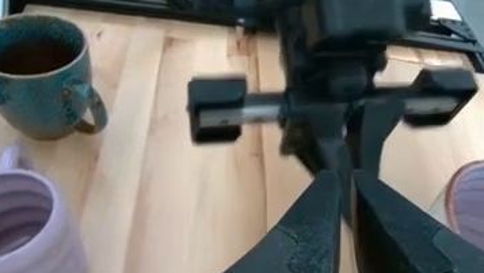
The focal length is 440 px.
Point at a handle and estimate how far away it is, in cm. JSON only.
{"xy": [80, 90], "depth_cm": 41.7}
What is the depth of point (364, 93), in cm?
27.6
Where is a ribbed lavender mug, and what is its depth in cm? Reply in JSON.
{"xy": [2, 231], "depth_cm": 35.4}
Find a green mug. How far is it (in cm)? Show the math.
Location: (31, 53)
Edges: (20, 16), (54, 137)
Span in the image = √((54 − 20)² + (137 − 16)²) = 126 px
Actual span ≈ 12.9 cm
Depth = focal length × actual span / span in the image = 440 × 12.9 / 126 = 45.0 cm
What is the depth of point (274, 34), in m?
0.716
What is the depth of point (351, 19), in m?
0.233
